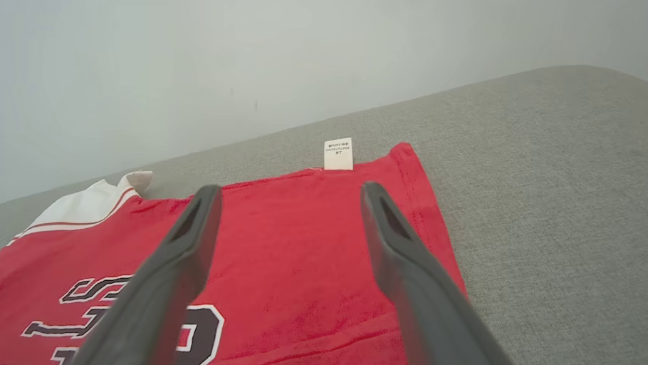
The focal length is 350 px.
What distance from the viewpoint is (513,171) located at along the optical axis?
27.5 cm

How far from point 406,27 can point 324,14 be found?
133 mm

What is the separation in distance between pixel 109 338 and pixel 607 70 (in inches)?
21.41

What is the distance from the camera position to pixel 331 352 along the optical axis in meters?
0.185

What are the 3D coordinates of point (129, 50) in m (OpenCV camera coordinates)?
(-0.331, -0.225, 0.575)

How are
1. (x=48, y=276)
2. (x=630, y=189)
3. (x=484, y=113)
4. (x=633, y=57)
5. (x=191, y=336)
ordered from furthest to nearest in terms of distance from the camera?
(x=633, y=57) > (x=484, y=113) > (x=48, y=276) > (x=630, y=189) > (x=191, y=336)

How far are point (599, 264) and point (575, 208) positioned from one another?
0.151 ft

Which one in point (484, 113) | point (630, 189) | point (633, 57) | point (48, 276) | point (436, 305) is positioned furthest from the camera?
point (633, 57)

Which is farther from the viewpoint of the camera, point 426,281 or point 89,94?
point 89,94

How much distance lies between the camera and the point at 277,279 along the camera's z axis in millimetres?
234

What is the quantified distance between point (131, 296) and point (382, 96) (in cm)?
59.5

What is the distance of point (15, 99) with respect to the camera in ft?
2.017

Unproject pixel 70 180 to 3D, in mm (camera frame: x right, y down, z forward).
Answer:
(-532, -4, 695)

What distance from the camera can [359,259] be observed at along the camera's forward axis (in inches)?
9.20

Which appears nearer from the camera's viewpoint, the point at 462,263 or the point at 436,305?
the point at 436,305

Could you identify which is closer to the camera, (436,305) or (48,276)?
(436,305)

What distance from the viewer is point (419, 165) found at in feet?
0.934

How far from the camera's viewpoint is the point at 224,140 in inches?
25.81

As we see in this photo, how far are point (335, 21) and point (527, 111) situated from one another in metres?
0.334

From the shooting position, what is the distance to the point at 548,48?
0.582 metres

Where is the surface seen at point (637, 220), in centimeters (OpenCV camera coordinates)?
(18.9, 2.3, 21.4)

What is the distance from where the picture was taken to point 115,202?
0.348 m

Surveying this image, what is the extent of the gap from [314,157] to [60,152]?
602 millimetres
